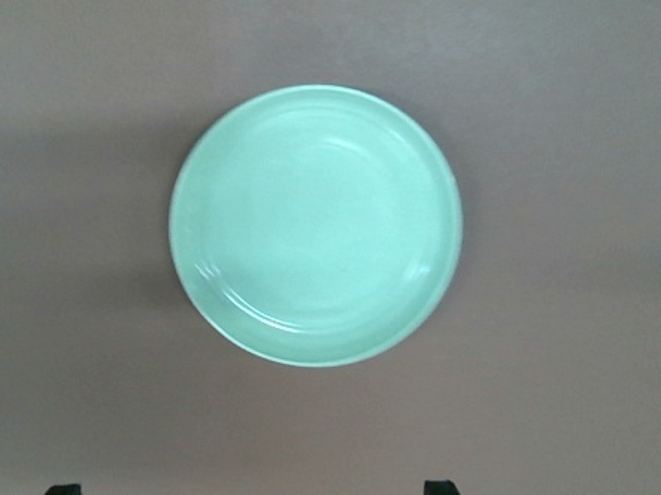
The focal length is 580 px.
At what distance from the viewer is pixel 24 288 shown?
42.4 centimetres

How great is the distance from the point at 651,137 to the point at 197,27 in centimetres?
31.6

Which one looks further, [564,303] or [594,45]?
[564,303]

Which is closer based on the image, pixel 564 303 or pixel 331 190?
pixel 331 190

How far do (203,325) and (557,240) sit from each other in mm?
269

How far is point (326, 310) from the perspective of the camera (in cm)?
43.2

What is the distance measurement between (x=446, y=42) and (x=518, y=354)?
0.235 m

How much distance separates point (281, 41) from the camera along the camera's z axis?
0.387 m

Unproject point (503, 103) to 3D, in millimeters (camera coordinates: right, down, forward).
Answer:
(116, -97, 403)

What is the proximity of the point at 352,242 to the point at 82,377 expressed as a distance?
9.48 inches

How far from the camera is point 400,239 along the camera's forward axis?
42.1cm

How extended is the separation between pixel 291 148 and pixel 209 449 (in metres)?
0.254

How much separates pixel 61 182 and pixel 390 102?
0.238m

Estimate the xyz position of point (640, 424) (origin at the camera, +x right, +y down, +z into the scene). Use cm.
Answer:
(24.9, 14.2, 47.0)

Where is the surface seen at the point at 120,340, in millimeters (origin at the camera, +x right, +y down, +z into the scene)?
(-164, 73, 437)

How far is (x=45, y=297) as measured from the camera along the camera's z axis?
0.426 metres

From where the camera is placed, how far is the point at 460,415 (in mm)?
463

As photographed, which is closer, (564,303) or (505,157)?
(505,157)

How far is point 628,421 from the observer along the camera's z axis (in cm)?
46.9

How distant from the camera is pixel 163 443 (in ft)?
1.514

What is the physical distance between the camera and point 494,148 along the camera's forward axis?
411 mm
